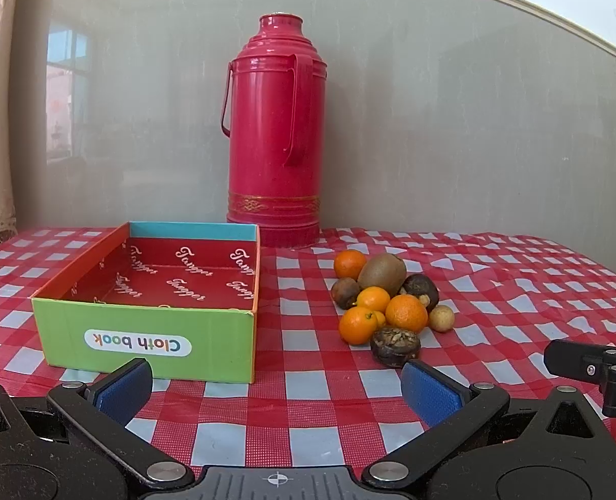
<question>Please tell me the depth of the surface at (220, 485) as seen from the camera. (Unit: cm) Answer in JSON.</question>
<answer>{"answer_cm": 5.4}</answer>
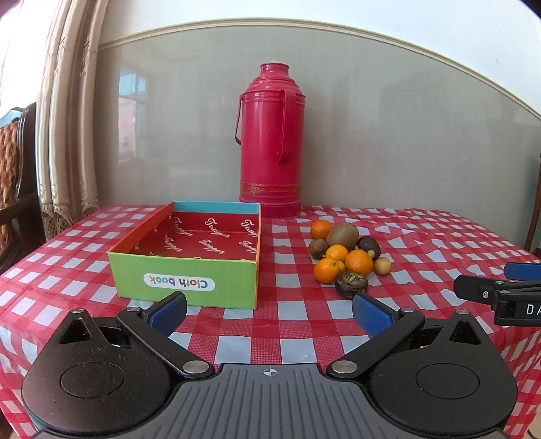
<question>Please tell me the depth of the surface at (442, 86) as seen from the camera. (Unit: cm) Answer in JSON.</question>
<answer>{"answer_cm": 57.3}</answer>
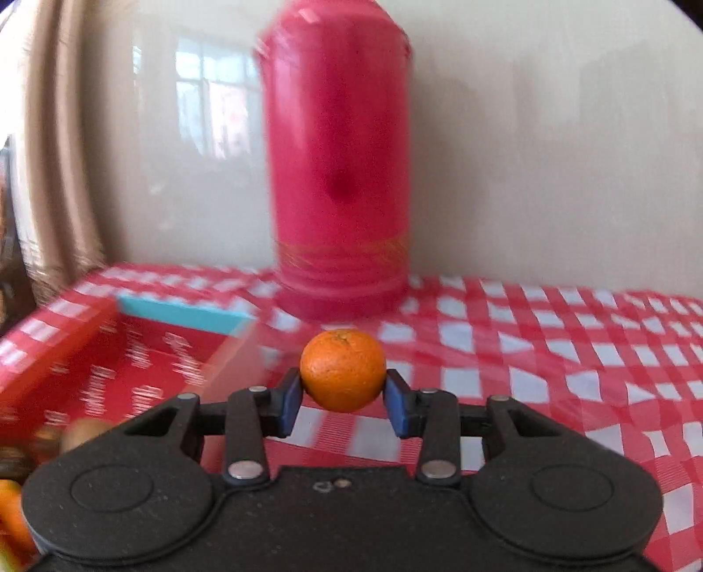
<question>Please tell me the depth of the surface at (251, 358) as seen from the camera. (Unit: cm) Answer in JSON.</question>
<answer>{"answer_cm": 22.1}</answer>
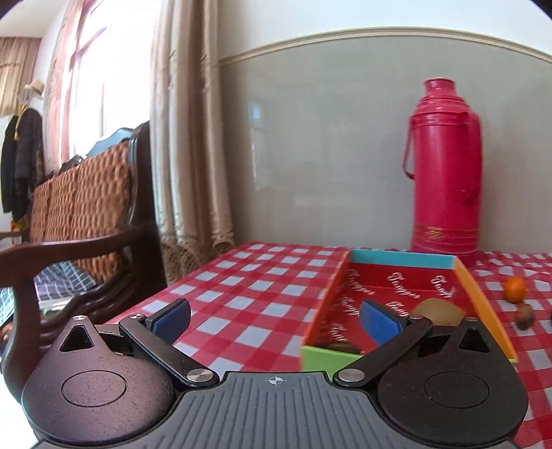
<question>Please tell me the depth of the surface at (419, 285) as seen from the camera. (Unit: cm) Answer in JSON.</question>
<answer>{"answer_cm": 33.2}</answer>
